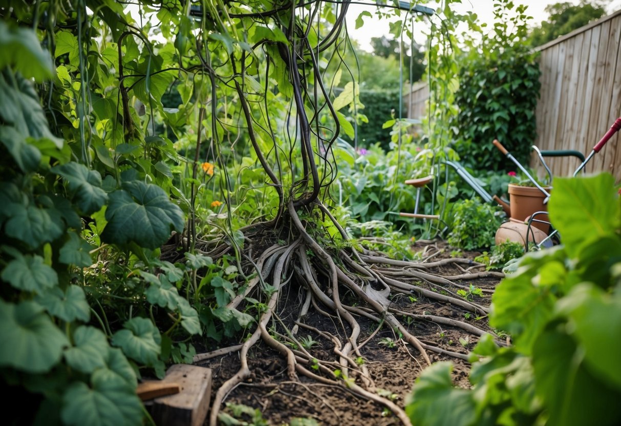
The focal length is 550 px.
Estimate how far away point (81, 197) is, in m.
1.34
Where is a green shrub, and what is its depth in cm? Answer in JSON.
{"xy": [474, 224], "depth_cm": 293.4}
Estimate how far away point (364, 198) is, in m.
3.47
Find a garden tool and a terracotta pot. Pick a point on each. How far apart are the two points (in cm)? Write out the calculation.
Garden tool: pixel (521, 168), depth ≈ 265.9 cm
Terracotta pot: pixel (528, 204), depth ≈ 274.3 cm
Offset across the image ≈ 18.1 cm
Depth offset = 274.3 - 265.9 = 8.4 cm
Distance = √(offset across the image² + depth offset²) = √(18.1² + 8.4²) = 20.0 cm
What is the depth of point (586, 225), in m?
1.18
